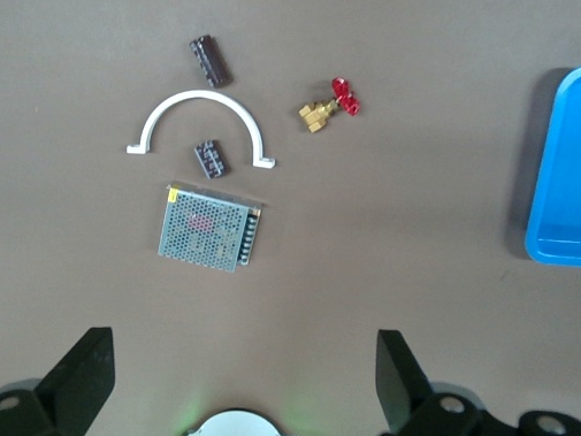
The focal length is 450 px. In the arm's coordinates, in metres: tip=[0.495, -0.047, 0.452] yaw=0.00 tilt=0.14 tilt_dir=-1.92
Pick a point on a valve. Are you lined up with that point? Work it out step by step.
Valve: pixel (316, 112)
Where the gripper would land: (280, 158)
Gap right in the picture ≈ 0.048 m
Gap up in the picture ≈ 0.064 m
Picture right, in the arm's axes = (cos(yaw), sin(yaw)) = (cos(0.00), sin(0.00)) = (1.000, 0.000)
Picture up, in the arm's axes = (-sin(yaw), cos(yaw)) = (0.000, 1.000)
Move = gap right × picture right + gap up × picture up = 0.048 × (1.000, 0.000) + 0.064 × (0.000, 1.000) = (0.048, 0.064) m
New position = tip + move = (0.495, -0.047) + (0.048, 0.064) = (0.543, 0.017) m
Distance to move = √(0.048² + 0.064²) = 0.080 m
Lined up (within 0.02 m)? 0.080 ≥ 0.02, so no
